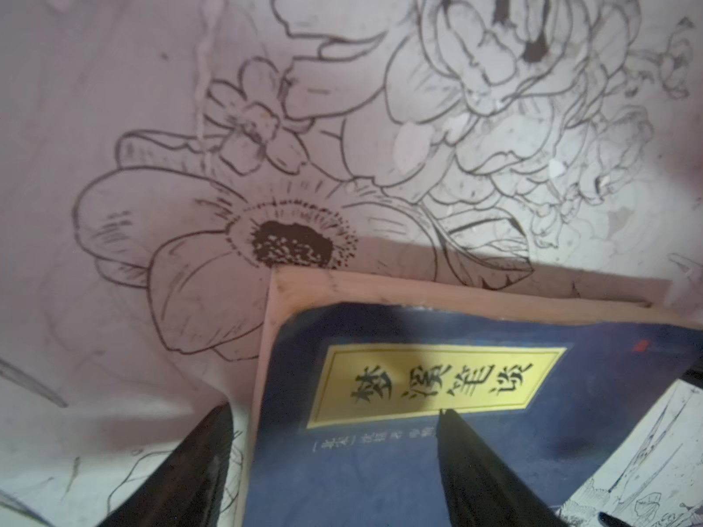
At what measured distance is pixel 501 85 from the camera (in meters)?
0.086

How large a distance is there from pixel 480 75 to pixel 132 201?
95mm

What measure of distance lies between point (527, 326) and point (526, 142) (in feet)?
0.180

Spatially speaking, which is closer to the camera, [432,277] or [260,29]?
[260,29]

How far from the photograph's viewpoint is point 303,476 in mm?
98

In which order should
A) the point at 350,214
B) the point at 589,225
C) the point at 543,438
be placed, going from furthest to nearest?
the point at 543,438 → the point at 589,225 → the point at 350,214

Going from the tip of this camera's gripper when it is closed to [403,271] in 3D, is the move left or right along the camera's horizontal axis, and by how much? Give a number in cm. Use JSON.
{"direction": "right", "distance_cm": 2.3}

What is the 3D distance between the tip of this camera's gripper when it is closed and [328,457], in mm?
11

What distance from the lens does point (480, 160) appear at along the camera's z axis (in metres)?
0.093

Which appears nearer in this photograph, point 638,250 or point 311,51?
point 311,51

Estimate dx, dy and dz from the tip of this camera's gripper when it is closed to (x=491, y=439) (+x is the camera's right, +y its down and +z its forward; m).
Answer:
(0.065, 0.019, 0.033)

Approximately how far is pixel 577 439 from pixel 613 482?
123 mm

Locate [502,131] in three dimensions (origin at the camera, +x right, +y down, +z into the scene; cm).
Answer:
(4.5, -3.7, 9.2)

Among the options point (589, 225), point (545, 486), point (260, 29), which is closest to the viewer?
point (260, 29)

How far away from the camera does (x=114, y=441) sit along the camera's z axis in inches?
3.36

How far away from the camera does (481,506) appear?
7.5 centimetres

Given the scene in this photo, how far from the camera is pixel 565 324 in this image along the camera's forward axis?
0.107 metres

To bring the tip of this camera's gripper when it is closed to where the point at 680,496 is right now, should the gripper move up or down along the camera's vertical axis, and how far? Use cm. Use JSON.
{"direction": "down", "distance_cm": 14.1}

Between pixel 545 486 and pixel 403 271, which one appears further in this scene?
pixel 545 486

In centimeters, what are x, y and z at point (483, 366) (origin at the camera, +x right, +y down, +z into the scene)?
(4.4, 3.3, 10.4)

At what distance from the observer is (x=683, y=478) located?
268 mm

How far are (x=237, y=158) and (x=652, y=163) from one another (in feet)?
0.490

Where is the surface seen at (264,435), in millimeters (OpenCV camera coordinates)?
(-25, 45, 83)

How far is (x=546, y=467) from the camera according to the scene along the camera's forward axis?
0.155 metres

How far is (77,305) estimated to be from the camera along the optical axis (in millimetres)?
69

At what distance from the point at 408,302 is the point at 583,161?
0.081 meters
